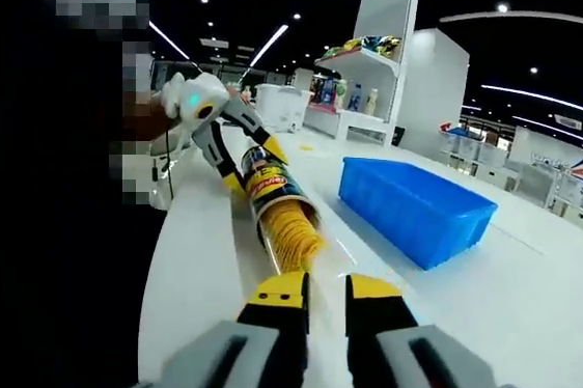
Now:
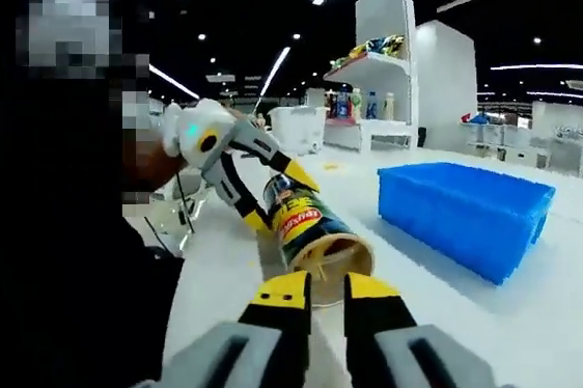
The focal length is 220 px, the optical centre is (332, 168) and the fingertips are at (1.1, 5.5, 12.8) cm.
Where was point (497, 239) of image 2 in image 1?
[433, 234]
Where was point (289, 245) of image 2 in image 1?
[258, 200]
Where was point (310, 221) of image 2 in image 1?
[277, 184]
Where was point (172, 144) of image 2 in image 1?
[173, 108]
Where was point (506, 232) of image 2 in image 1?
[442, 231]
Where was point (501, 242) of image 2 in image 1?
[436, 237]
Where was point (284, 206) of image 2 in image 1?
[259, 172]
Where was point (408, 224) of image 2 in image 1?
[361, 208]
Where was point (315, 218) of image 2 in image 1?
[282, 183]
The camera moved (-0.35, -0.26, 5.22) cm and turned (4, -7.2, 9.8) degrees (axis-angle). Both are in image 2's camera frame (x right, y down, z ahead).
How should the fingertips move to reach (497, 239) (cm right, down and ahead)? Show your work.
In image 1: (433, 234)
Lens distortion: too large to triangulate
Depth ≈ 15.0 cm
Right of the camera ≈ 15.0 cm
Down from the camera ≈ 6.4 cm
Offset = (right, down, depth) - fingertips = (15.0, 6.4, 15.0) - (1.1, 5.5, 12.8) = (13.9, 0.9, 2.2) cm
If I closed now, would that point be between the fingertips? no
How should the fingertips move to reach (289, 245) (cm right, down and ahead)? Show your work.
In image 1: (258, 200)
Lens distortion: too large to triangulate
Depth ≈ 15.7 cm
Right of the camera ≈ -3.2 cm
Down from the camera ≈ 5.8 cm
Offset = (right, down, depth) - fingertips = (-3.2, 5.8, 15.7) - (1.1, 5.5, 12.8) = (-4.3, 0.3, 2.9) cm
If I closed now, would that point be between the fingertips? no
